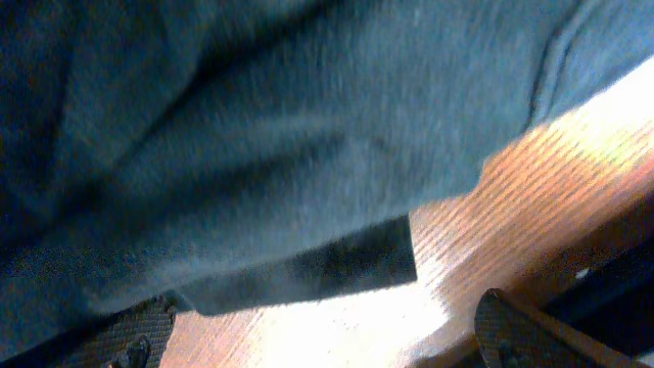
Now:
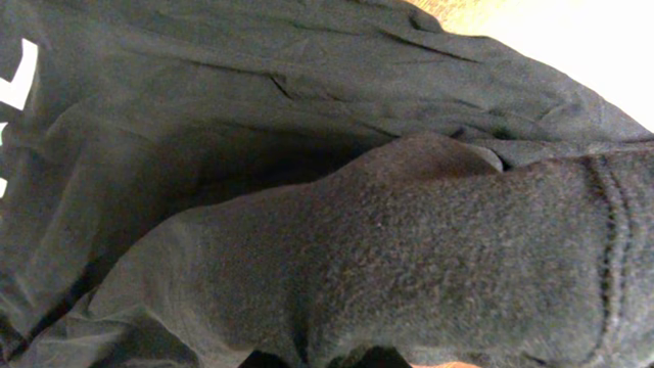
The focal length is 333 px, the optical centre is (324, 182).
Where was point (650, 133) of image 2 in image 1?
out of view
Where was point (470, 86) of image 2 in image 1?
out of view
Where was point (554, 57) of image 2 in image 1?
out of view
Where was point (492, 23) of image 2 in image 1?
out of view
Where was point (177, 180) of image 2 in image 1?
out of view
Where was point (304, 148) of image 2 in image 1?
out of view
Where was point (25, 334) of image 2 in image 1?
out of view
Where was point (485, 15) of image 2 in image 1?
out of view
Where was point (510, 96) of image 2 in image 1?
out of view
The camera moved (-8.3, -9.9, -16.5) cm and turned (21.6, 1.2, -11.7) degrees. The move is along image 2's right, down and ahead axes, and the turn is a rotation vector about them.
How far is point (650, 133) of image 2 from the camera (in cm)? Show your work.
Match in image 1: out of view, so can't triangulate
Depth by eye ≈ 21.5 cm
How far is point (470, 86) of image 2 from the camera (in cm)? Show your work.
Match in image 1: out of view, so can't triangulate
Depth by eye ≈ 21.6 cm
